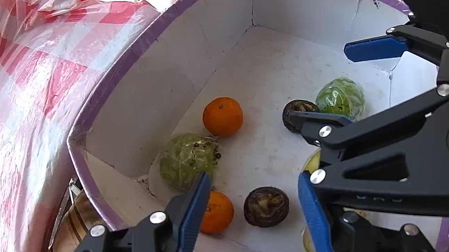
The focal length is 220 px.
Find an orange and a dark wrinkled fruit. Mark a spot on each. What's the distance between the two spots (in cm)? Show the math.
Orange: at (221, 116), depth ≈ 20.7 cm
Dark wrinkled fruit: at (266, 204), depth ≈ 17.1 cm
Gap across the image ≈ 8.6 cm
Depth gap = 20.7 - 17.1 = 3.6 cm
Total distance = √(gap across the image² + depth gap²) = √(8.6² + 3.6²) = 9.3 cm
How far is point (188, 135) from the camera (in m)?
0.200
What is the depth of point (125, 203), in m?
0.115
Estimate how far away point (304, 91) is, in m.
0.260
